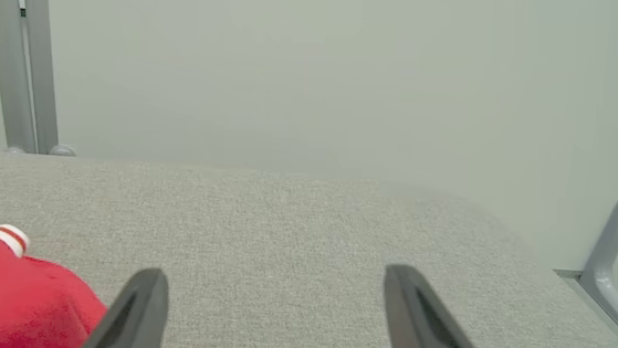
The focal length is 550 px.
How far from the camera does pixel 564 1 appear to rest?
825 millimetres

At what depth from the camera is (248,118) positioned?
826mm

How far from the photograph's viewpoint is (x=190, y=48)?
0.770 metres

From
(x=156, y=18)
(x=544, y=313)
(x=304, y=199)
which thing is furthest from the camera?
(x=156, y=18)

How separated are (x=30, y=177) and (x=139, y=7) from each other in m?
0.395

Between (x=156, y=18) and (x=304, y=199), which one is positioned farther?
(x=156, y=18)

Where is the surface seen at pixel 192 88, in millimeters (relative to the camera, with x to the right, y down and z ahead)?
(-169, -122, 794)

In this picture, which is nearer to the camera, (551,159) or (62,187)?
(62,187)

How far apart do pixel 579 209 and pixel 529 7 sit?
37.4 centimetres

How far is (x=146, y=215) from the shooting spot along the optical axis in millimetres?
386

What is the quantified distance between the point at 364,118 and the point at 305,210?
434 mm

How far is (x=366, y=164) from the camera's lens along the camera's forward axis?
0.885 m

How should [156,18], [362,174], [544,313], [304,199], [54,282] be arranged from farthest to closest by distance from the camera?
[362,174]
[156,18]
[304,199]
[544,313]
[54,282]

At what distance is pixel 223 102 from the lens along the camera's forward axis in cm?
80.8

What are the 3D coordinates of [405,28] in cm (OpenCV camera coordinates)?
(13.2, -20.1, 80.6)

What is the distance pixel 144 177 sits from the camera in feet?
1.472

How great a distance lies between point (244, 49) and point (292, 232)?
443 mm

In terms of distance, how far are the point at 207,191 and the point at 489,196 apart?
630 mm

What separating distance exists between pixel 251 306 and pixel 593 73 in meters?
0.762

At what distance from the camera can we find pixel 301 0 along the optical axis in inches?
30.24

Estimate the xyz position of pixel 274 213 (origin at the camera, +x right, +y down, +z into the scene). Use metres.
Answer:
(-0.027, 0.032, 0.426)

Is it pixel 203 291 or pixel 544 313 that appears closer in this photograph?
pixel 203 291

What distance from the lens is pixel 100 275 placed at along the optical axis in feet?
1.020
